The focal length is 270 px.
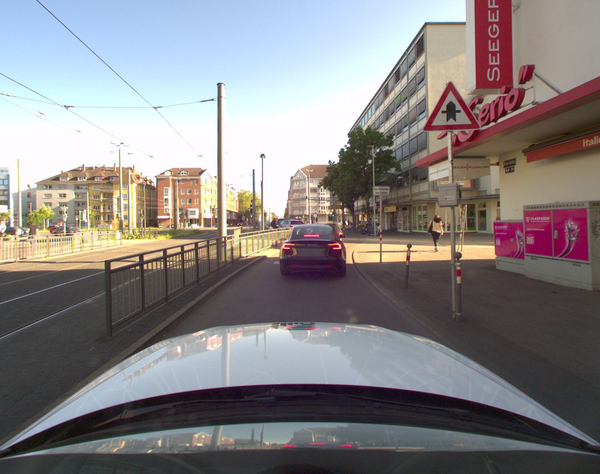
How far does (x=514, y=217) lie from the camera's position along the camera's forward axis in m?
7.71

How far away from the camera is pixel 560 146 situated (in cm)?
593

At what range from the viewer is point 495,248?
794 cm

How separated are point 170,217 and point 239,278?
2818 inches

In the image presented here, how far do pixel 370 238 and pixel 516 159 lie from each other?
1541 centimetres

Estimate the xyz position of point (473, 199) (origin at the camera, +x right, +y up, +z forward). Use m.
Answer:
(15.49, 3.35, 24.75)

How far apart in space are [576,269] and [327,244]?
504 centimetres

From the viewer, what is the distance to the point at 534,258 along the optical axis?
6.61 meters

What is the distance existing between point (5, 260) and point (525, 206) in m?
16.0

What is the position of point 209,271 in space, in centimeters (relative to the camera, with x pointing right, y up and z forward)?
(-233, -87, 687)

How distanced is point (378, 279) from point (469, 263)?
412 cm

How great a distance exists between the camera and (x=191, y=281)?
588cm

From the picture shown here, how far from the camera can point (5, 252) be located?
907 cm

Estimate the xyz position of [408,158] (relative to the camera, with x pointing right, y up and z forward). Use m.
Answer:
(11.89, 8.58, 29.69)

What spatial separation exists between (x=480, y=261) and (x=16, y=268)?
50.2 feet

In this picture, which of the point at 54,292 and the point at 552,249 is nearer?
the point at 54,292

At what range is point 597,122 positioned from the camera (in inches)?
216

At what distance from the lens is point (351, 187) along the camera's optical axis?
2767cm

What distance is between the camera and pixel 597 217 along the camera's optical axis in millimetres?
5472

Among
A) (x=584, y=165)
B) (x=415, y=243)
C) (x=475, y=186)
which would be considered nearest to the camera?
(x=584, y=165)

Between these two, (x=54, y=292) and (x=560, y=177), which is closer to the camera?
(x=54, y=292)

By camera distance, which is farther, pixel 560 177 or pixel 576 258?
pixel 560 177

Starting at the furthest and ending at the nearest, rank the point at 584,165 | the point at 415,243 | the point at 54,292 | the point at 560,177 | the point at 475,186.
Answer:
the point at 475,186 > the point at 415,243 > the point at 560,177 > the point at 584,165 > the point at 54,292
